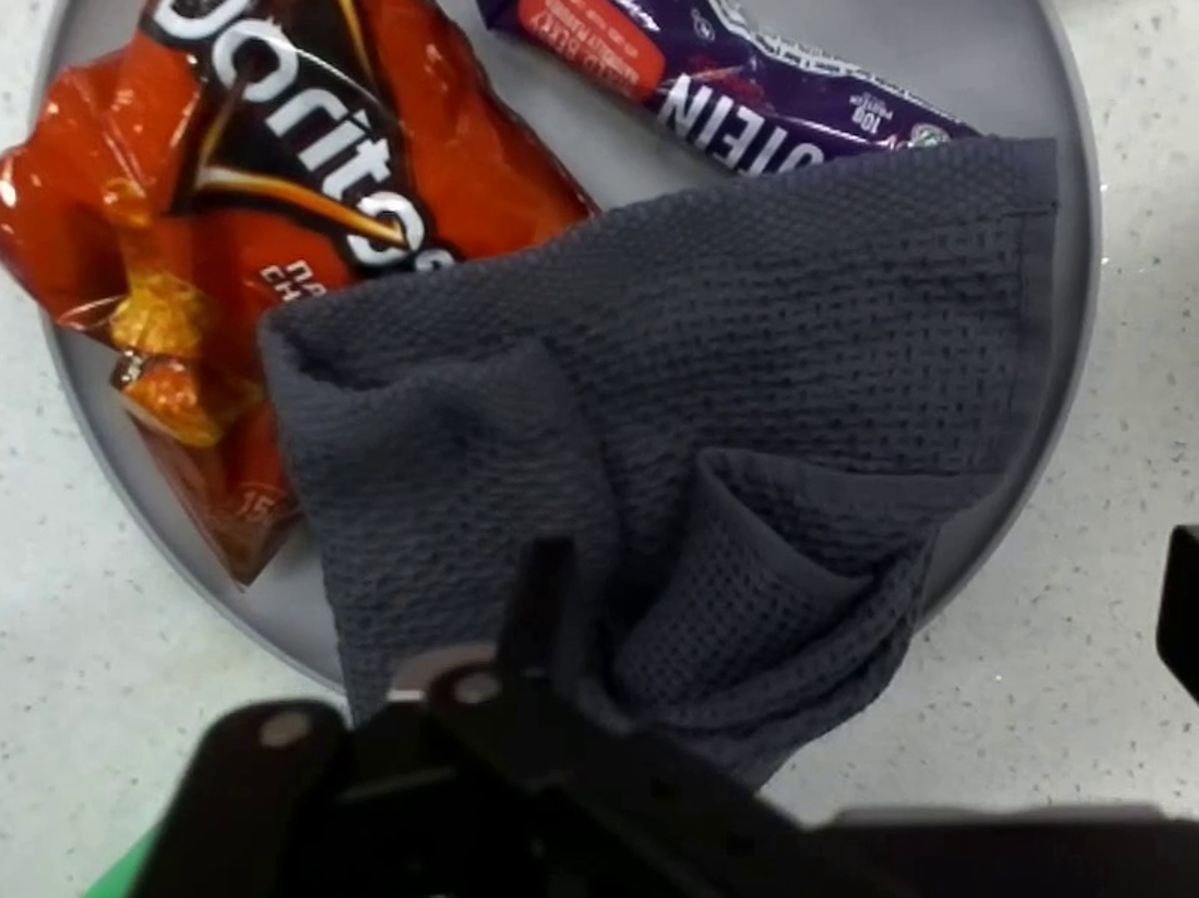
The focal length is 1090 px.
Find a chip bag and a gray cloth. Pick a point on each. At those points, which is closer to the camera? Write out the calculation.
Chip bag: at (276, 157), depth: about 21.9 cm
Gray cloth: at (720, 387), depth: about 25.2 cm
Depths: 21.9 < 25.2
Closer to the camera: chip bag
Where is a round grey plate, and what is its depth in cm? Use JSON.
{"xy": [918, 0], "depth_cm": 25.1}
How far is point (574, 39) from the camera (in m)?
0.240
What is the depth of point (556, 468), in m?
0.238
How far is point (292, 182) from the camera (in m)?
0.222
